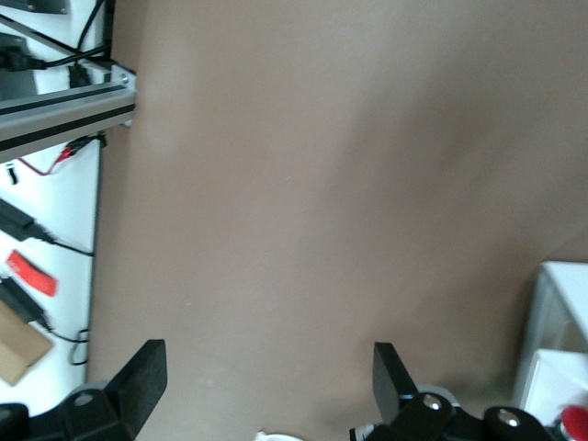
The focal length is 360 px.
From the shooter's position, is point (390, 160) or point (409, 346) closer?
point (390, 160)

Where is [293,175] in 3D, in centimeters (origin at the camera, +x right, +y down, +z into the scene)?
(-0.4, -6.0, 46.5)

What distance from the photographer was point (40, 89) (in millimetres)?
477

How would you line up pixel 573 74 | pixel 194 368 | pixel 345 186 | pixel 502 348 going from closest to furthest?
1. pixel 573 74
2. pixel 345 186
3. pixel 502 348
4. pixel 194 368

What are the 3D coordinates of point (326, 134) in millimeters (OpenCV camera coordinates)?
(36, -105, 428)

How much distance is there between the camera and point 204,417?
0.803m

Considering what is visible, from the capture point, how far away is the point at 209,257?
57.0cm

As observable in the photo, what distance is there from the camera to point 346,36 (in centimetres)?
37.3

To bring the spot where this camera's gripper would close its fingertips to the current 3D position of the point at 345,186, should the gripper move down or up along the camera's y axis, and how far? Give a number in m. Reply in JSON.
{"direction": "up", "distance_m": 0.104}

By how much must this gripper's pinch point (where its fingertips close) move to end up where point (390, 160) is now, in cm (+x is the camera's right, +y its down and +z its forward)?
(12.2, -13.3, 25.9)

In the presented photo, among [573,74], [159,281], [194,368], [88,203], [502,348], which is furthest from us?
[194,368]

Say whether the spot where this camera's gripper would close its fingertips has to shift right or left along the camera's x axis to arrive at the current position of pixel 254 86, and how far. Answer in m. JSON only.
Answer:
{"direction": "left", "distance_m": 0.038}

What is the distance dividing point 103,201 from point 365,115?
0.433 m

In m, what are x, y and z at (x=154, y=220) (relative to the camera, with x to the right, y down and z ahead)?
(-0.225, -0.002, 0.564)

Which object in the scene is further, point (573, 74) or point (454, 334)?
point (454, 334)

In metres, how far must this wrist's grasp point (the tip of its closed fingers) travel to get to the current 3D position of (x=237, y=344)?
0.526

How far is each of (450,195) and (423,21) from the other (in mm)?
191

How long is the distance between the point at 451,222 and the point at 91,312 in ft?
2.300

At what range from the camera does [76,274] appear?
0.637m

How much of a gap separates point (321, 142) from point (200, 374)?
55.3 centimetres

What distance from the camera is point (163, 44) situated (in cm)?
42.8

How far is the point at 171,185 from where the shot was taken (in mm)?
523

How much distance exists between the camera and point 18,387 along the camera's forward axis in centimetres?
78.9

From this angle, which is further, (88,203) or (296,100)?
(88,203)

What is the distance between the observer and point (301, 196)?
1.559 ft

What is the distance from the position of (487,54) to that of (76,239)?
25.36 inches

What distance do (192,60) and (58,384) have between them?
0.764 m
